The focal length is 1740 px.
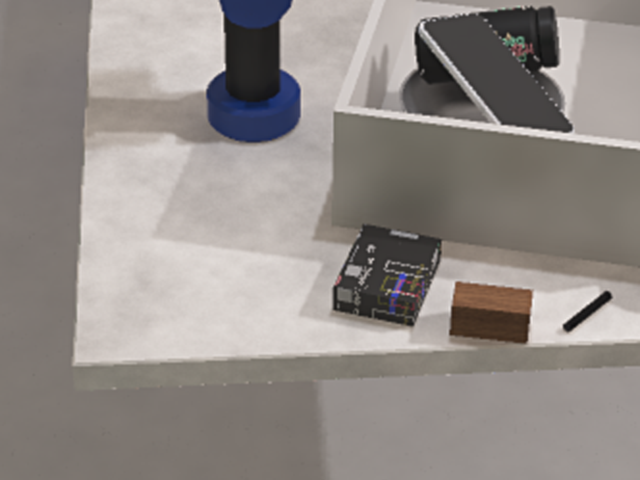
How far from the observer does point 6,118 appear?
8.930 feet

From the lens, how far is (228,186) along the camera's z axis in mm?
1568

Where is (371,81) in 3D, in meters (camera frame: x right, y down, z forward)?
(0.046, -0.142, 1.572)

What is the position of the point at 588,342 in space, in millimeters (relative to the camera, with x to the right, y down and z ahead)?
(218, 83, 1406)

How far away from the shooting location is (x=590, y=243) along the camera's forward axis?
1477 mm

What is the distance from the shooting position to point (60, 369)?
226.8 centimetres

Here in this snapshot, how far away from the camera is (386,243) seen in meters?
1.463

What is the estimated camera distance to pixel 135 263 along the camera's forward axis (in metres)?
1.480

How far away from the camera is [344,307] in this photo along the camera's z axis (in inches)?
56.17

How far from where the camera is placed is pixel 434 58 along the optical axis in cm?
159.1

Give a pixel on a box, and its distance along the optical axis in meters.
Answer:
(386, 274), 1.430 meters
